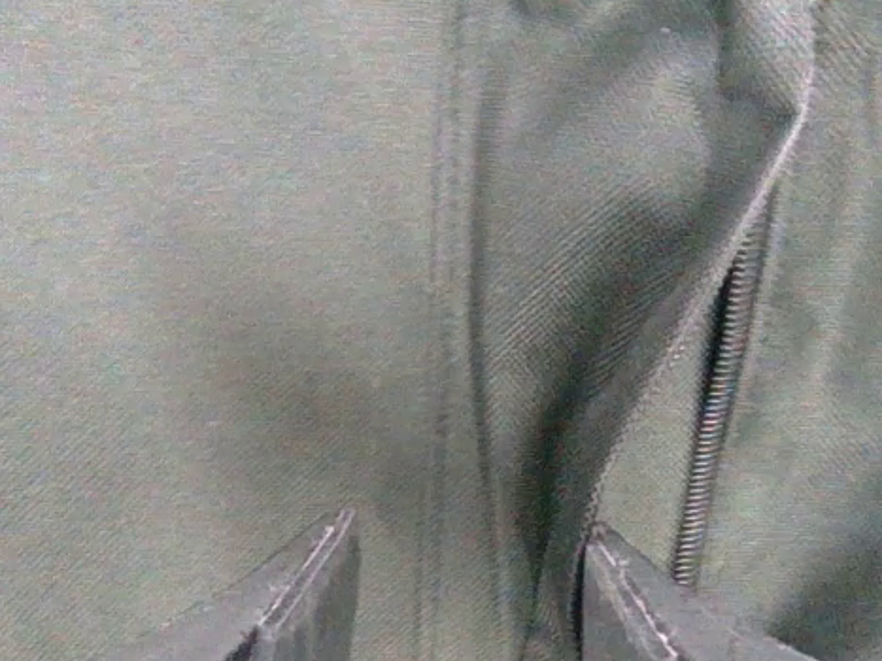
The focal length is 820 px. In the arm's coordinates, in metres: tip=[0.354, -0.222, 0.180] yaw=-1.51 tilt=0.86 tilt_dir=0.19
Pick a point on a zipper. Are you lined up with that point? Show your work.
Zipper: at (739, 289)
Spot straight below the gripper: (470, 523)
Offset right in the picture ~ 0.050 m
Offset up in the picture ~ 0.043 m
Picture right, in the arm's axes = (cos(yaw), sin(yaw)) = (cos(-1.51), sin(-1.51)) = (0.061, -0.998)
Picture up, in the arm's axes = (-sin(yaw), cos(yaw)) = (0.998, 0.061)
Move = offset right * picture right + offset up * picture up = 0.050 * (0.061, -0.998) + 0.043 * (0.998, 0.061) = (0.046, -0.047) m
Goal = tip + move = (0.354, -0.222) + (0.046, -0.047) = (0.400, -0.269) m
Length of the move = sqrt(0.046**2 + (-0.047)**2) = 0.066 m
Lined up (within 0.02 m)? 0.066 >= 0.02, so no
